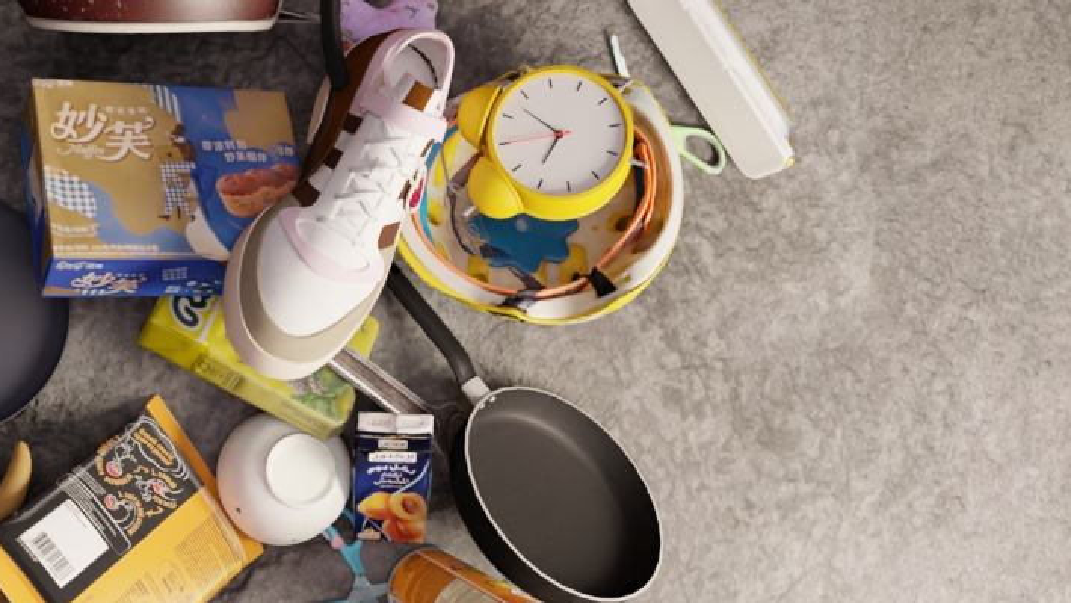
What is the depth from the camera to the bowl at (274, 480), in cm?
113.8
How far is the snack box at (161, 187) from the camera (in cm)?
106.8
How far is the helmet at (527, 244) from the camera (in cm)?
115.0
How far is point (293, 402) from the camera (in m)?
1.097
